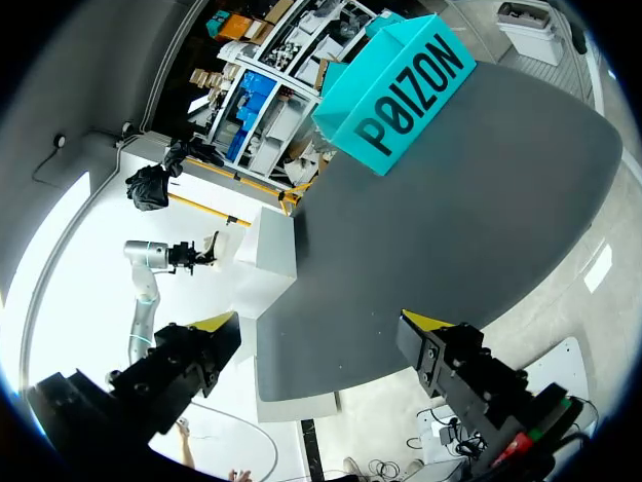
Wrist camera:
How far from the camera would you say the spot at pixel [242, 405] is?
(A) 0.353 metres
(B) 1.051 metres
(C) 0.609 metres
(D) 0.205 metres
B

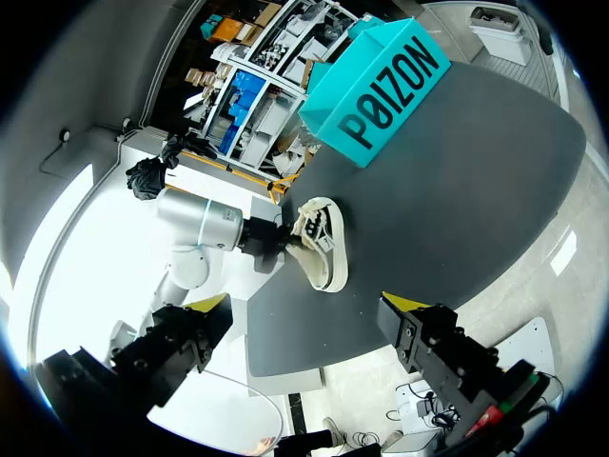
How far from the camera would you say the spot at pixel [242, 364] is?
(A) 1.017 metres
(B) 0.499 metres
A

